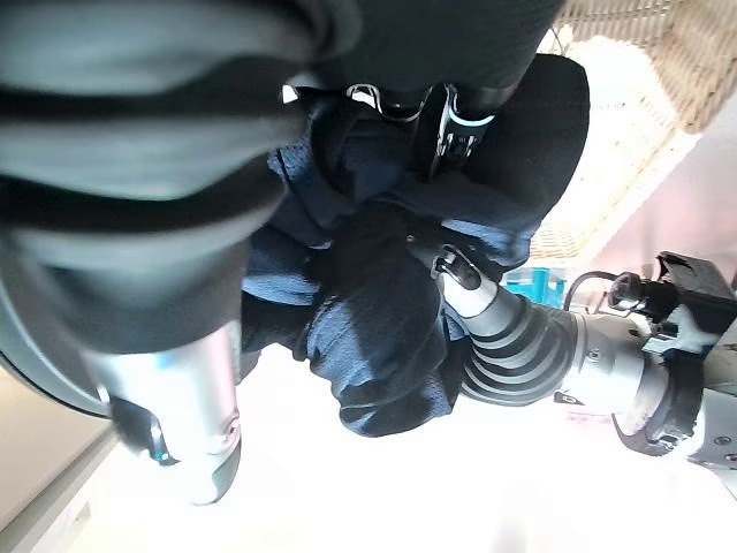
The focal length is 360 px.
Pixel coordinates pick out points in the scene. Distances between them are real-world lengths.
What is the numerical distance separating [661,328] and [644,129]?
0.992ft

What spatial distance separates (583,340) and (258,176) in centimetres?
20.4

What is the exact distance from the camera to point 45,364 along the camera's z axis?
0.346 feet

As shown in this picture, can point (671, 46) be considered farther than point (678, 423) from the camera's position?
Yes

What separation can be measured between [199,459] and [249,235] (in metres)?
0.08

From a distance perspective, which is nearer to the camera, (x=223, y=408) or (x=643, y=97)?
(x=223, y=408)

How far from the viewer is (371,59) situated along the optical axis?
7.3cm

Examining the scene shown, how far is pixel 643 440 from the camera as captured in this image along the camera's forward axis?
0.20 m

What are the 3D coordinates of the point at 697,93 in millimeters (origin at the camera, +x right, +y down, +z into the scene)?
(284, -165, 294)

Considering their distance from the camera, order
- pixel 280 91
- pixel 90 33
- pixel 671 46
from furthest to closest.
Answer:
1. pixel 671 46
2. pixel 280 91
3. pixel 90 33

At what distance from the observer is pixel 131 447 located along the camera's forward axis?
0.325ft

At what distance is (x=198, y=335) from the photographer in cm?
8.2

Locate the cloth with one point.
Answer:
(381, 300)

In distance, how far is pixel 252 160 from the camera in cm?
6.7

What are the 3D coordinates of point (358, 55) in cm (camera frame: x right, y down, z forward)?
(0.1, -4.6, 7.1)

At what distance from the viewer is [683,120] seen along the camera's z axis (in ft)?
1.06

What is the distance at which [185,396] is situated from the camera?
0.09 m

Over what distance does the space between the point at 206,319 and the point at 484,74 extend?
8.2 cm
